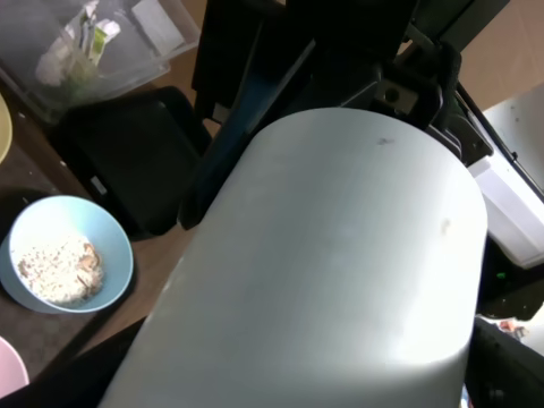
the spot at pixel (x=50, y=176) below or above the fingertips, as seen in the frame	Above
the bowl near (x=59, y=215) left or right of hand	Left
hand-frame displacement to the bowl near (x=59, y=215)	26.2 cm to the left / 10.3 cm down / 25.9 cm forward
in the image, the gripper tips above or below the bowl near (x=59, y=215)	Below
